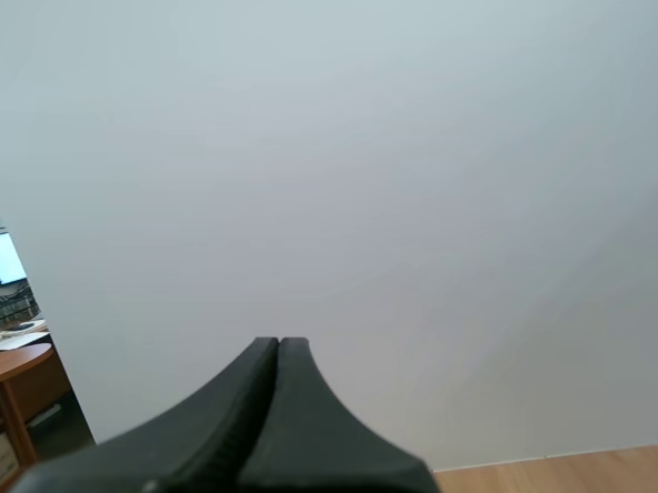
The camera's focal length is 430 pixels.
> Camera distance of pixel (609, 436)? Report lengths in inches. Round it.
20 inches.
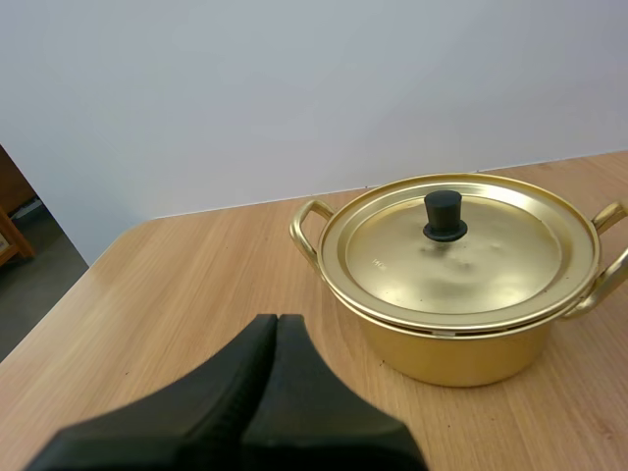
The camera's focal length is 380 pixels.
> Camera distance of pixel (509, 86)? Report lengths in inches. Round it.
16 inches.
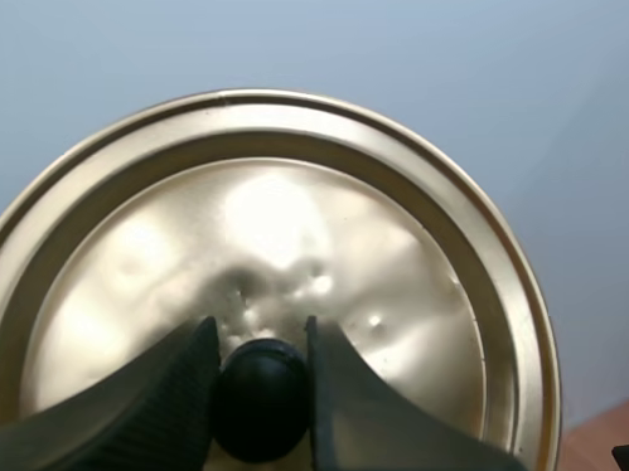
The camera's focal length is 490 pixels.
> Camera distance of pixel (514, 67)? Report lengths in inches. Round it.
18 inches.
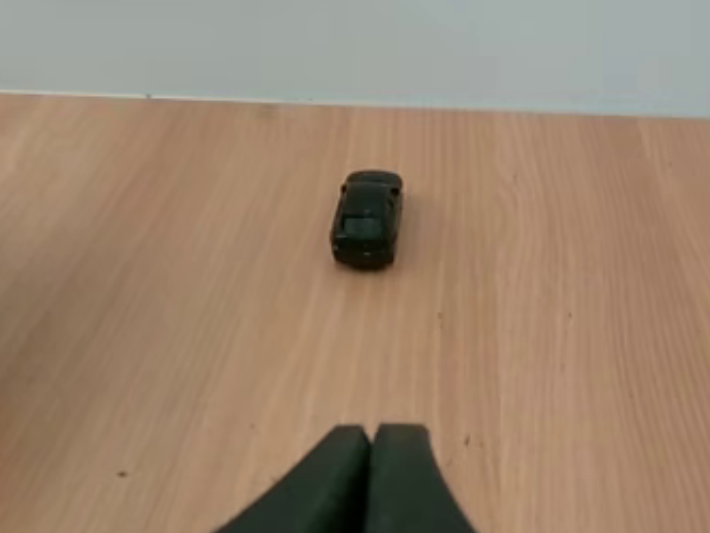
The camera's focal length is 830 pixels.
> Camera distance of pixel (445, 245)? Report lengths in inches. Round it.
15 inches.
